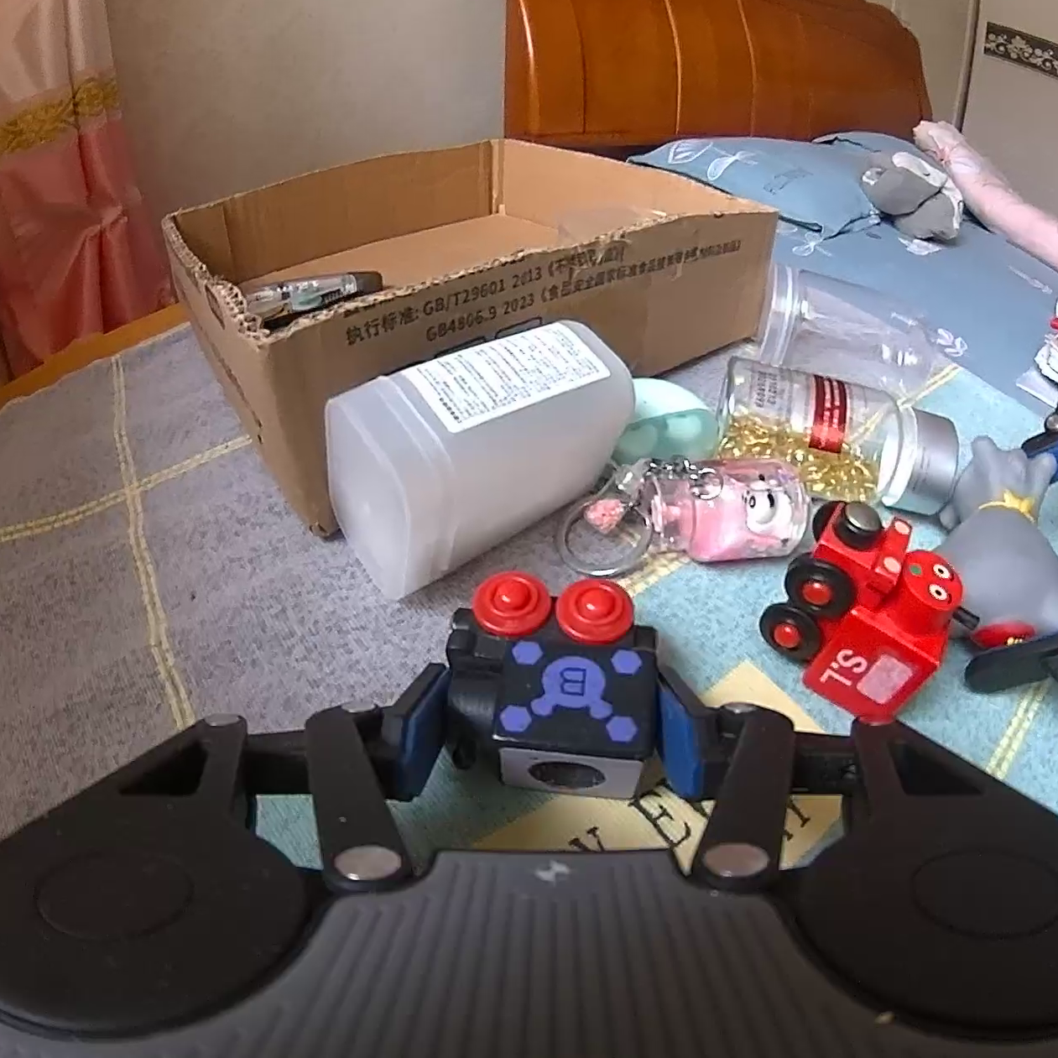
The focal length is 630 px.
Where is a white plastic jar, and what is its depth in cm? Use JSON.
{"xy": [449, 454], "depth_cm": 15.0}
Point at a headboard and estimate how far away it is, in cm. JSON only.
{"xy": [617, 56], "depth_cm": 93.0}
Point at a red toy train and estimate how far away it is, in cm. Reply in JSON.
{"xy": [868, 609], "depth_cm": 14.1}
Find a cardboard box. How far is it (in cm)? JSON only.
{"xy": [486, 237], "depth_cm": 39.4}
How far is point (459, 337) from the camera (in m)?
0.191
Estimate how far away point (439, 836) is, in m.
0.137
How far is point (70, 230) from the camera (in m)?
0.503
